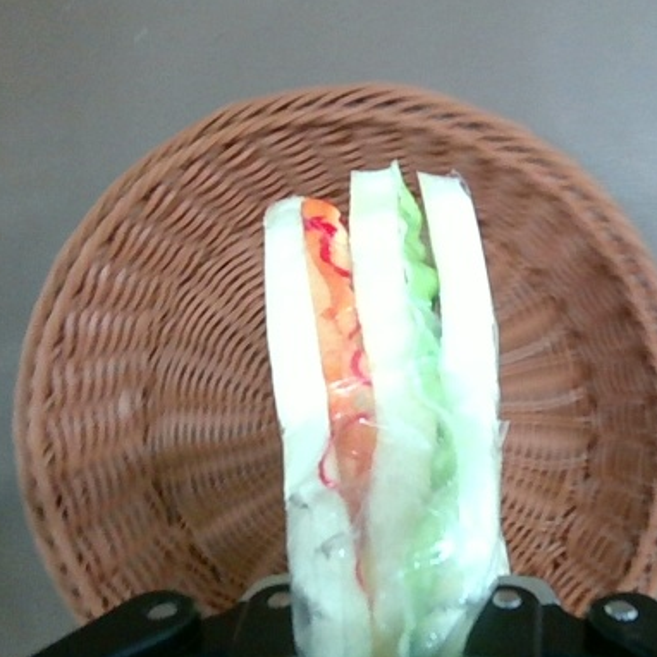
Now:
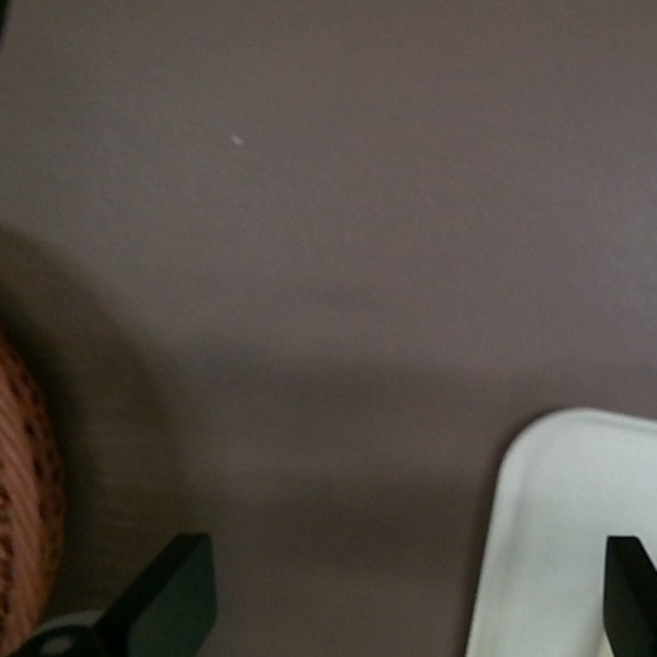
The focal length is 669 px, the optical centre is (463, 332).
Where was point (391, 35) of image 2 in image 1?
out of view
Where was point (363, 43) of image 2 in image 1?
out of view
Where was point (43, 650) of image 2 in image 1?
on the gripper
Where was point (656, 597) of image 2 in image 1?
on the gripper
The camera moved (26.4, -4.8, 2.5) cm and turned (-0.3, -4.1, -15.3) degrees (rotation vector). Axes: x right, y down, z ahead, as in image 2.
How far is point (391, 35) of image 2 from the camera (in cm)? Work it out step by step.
Same point in image 1: out of view, so can't triangulate
Estimated depth ≈ 28.0 cm
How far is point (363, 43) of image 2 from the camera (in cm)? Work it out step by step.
Same point in image 1: out of view, so can't triangulate
Estimated depth ≈ 28.2 cm
